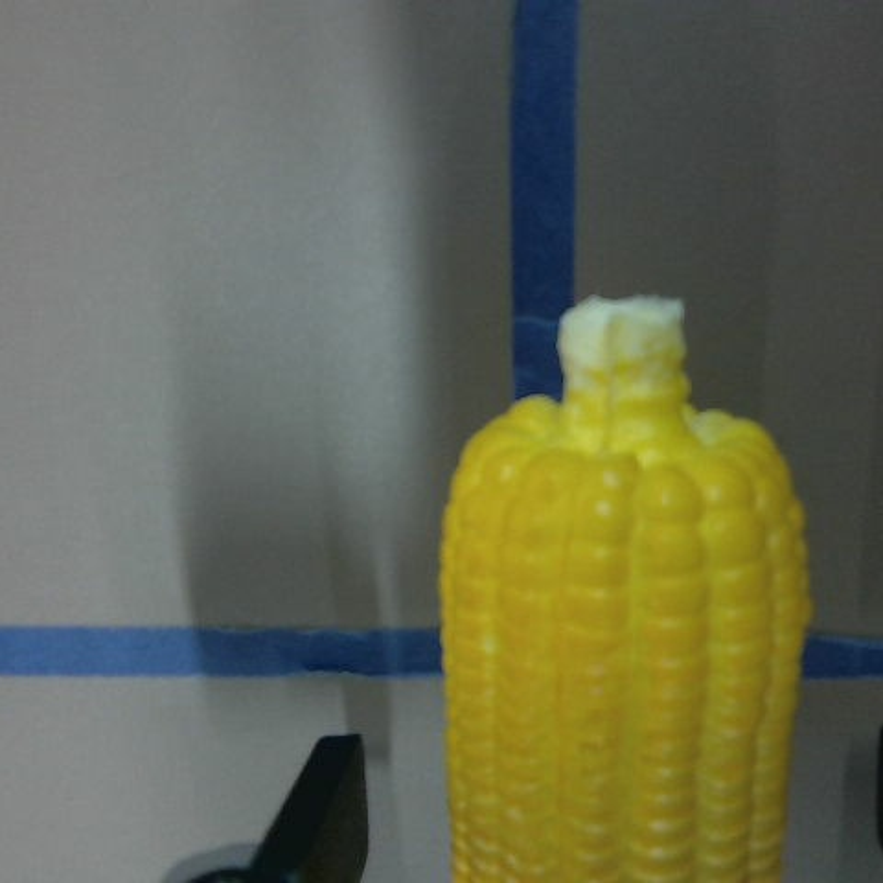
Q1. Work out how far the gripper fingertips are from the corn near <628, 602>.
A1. approx. 6.9 cm

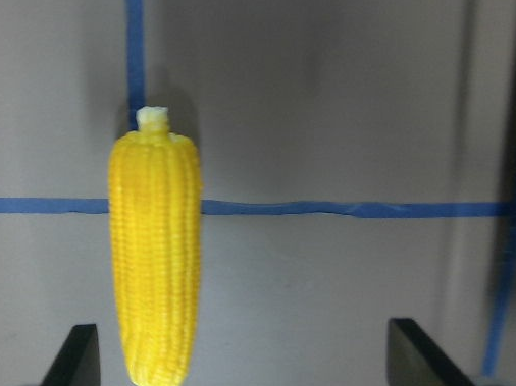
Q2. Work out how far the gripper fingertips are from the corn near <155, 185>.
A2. approx. 9.9 cm

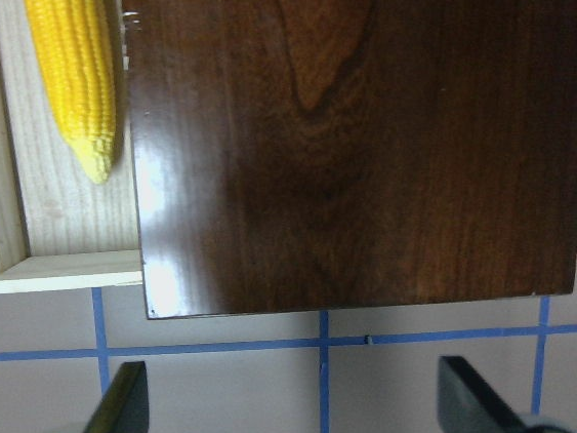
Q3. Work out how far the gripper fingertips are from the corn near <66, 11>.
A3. approx. 25.9 cm

